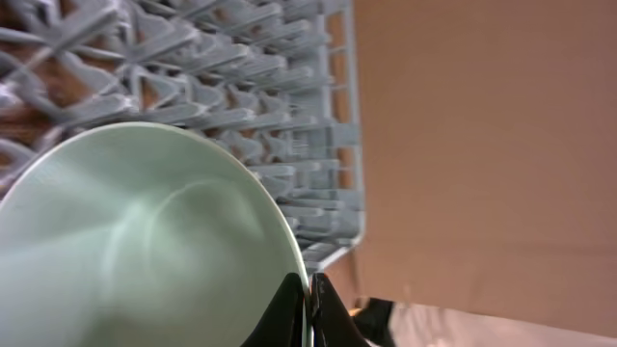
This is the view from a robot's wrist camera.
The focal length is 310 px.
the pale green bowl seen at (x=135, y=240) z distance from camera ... 141 millimetres
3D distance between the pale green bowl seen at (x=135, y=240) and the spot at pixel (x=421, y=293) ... 595 millimetres
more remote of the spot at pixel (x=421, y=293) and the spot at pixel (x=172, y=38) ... The spot at pixel (x=421, y=293)
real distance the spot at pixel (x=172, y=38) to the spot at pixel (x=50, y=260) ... 166 millimetres
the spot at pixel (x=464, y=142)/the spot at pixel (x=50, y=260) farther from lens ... The spot at pixel (x=464, y=142)
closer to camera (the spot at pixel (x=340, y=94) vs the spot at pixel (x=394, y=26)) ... The spot at pixel (x=340, y=94)
